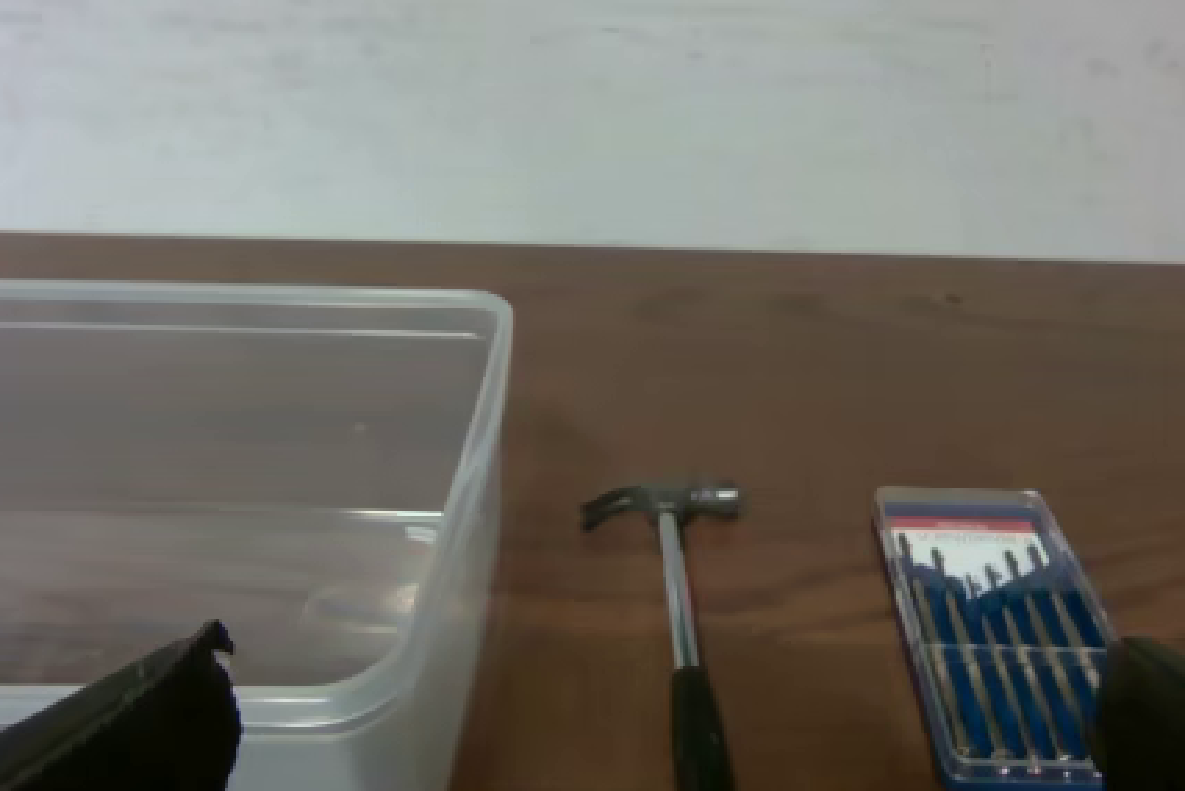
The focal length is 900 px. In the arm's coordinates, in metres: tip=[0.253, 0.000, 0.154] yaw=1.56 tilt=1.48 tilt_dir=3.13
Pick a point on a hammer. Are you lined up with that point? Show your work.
Hammer: at (659, 509)
Where the gripper would land if lowered vertically: below the image
Offset right in the image ≈ 0.000 m
Offset up in the image ≈ 0.239 m
Image right, in the arm's axes = (cos(yaw), sin(yaw)) = (cos(1.56), sin(1.56)) = (0.011, 1.000)
Image up, in the arm's axes = (-sin(yaw), cos(yaw)) = (-1.000, 0.011)
Move = offset right × image right + offset up × image up = 0.000 × (0.011, 1.000) + 0.239 × (-1.000, 0.011) = (-0.239, 0.003) m
Goal = tip + move = (0.253, 0.000) + (-0.239, 0.003) = (0.014, 0.003) m
Length of the move = √((-0.239)² + 0.003²) = 0.239 m
Lined up (within 0.02 m)? 0.239 ≥ 0.02, so no
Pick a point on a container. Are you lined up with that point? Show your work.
Container: at (98, 462)
Where the gripper would land if lowered vertically: below the image
Offset right in the image ≈ -0.224 m
Offset up in the image ≈ 0.228 m
Image right, in the arm's axes = (cos(yaw), sin(yaw)) = (cos(1.56), sin(1.56)) = (0.011, 1.000)
Image up, in the arm's axes = (-sin(yaw), cos(yaw)) = (-1.000, 0.011)
Move = offset right × image right + offset up × image up = -0.224 × (0.011, 1.000) + 0.228 × (-1.000, 0.011) = (-0.230, -0.221) m
Goal = tip + move = (0.253, 0.000) + (-0.230, -0.221) = (0.023, -0.221) m
Length of the move = √((-0.230)² + (-0.221)²) = 0.319 m
Lined up (within 0.02 m)? 0.319 ≥ 0.02, so no
